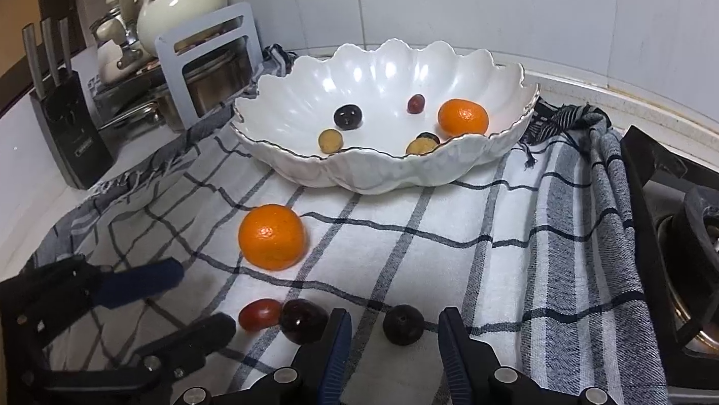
<question>If I'm looking through this camera, how far away is the dark grape, in cm? No need to be exact. Tell me briefly.</question>
<answer>Close to 15 centimetres.</answer>
<question>What's the camera depth reading for the grey rack, in cm? No need to be exact. Tell me briefly.</question>
<answer>36 centimetres from the camera.</answer>
<question>What is the depth value of the cream teapot, in cm? No need to be exact. Answer in a sentence.</question>
<answer>Its depth is about 27 centimetres.</answer>
<question>depth from camera for the small dark fruit
[cm] No need to be exact. Answer in a sentence.</question>
<answer>I'd estimate 16 centimetres.</answer>
<question>Am I right that the small dark fruit is wider than 1 centimetre?</question>
<answer>yes</answer>
<question>Check which of the white scalloped bowl and the red cherry tomato is farther from the camera. Answer in a sentence.</question>
<answer>The more distant is the white scalloped bowl.</answer>
